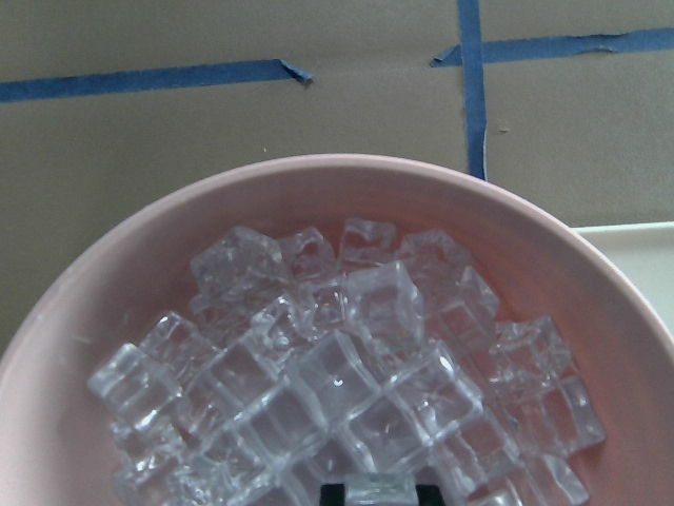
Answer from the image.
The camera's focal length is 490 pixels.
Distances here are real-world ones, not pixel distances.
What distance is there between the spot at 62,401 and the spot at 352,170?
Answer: 115 mm.
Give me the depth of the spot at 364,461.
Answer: 157 mm.
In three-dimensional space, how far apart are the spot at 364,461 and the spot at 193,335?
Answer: 73 mm.
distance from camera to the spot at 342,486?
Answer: 134 mm.
